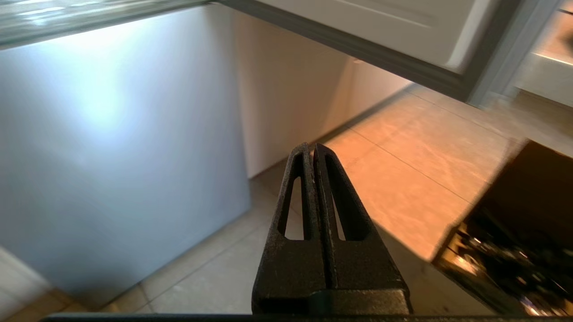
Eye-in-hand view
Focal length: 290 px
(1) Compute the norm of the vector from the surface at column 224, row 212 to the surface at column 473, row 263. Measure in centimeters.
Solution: About 87.8 cm.
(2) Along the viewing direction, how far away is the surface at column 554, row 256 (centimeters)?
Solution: About 92.2 cm.
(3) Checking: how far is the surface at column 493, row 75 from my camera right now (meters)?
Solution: About 0.304 m.
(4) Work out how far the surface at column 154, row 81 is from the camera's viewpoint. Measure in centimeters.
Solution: About 61.3 cm.
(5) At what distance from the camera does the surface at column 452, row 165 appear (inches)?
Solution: About 51.3 in.
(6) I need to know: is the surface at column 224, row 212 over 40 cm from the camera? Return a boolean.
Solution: True
